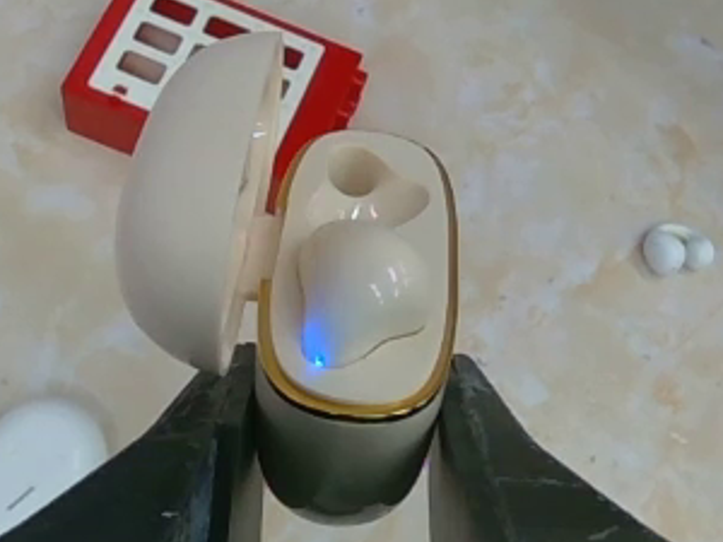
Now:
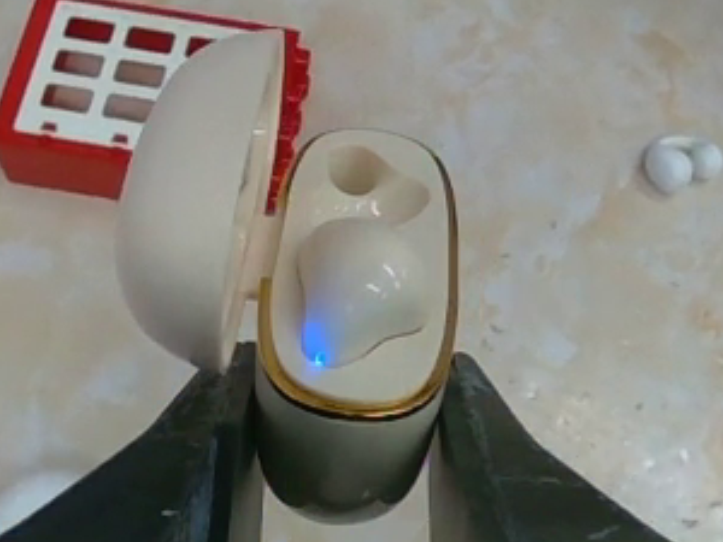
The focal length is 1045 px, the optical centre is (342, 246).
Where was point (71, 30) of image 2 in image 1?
[156, 5]
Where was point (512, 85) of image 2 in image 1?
[540, 145]
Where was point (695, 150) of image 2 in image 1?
[690, 241]
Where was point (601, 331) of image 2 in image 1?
[573, 384]
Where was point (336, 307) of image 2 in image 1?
moved
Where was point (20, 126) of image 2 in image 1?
[94, 83]
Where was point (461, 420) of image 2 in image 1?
on the gripper
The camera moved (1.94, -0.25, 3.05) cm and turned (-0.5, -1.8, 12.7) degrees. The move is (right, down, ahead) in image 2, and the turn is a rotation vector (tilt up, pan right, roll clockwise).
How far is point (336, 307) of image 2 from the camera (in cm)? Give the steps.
In image 1: it moved, so can't triangulate
Depth ~ 11.2 cm
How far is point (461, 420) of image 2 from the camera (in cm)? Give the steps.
In image 1: it moves with the camera, so can't triangulate
Depth ~ 11.9 cm
